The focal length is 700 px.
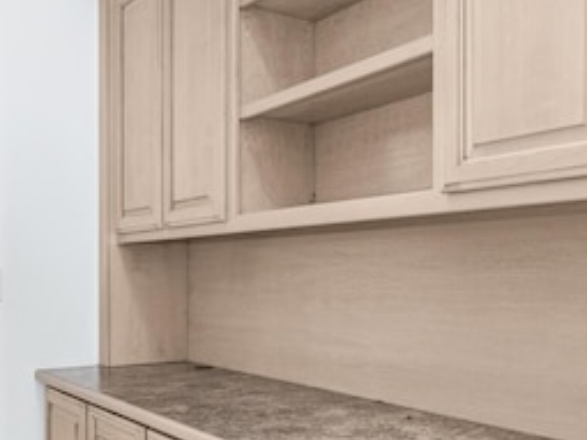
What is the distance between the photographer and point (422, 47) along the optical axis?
1.61m

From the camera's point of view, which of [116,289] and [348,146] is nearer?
[348,146]

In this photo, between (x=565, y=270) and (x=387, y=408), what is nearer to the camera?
(x=565, y=270)

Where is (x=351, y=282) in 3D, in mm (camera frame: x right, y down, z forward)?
(174, 200, 2206)

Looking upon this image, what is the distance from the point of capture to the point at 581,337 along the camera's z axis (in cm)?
160

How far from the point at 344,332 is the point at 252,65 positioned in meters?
0.89

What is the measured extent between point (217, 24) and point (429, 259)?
39.4 inches

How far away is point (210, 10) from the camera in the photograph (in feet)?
7.54

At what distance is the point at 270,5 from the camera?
2233 millimetres

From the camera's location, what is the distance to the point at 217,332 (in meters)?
2.80

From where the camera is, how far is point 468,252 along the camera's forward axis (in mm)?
1859

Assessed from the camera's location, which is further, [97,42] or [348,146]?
[97,42]

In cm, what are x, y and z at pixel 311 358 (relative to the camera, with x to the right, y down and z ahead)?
(6, 47, 234)

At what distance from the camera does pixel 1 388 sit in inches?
104

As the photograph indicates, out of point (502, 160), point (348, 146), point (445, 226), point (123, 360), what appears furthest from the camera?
point (123, 360)

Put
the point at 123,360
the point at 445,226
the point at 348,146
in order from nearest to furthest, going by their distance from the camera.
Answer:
the point at 445,226 → the point at 348,146 → the point at 123,360

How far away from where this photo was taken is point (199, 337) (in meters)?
2.92

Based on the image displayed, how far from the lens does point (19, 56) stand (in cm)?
277

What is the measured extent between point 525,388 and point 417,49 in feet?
2.74

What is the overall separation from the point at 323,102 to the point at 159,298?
4.24 ft

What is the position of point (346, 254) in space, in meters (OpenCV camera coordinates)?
(0.16, 0.11, 2.23)

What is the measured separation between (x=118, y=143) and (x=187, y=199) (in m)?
0.61

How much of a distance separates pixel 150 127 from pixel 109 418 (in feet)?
3.50
